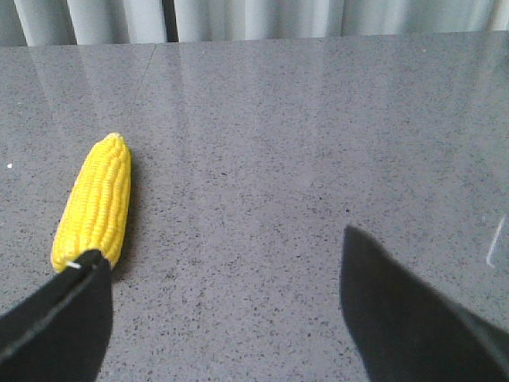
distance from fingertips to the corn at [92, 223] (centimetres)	24.1
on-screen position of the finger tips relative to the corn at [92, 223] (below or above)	below
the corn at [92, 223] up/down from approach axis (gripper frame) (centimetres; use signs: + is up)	-9.4
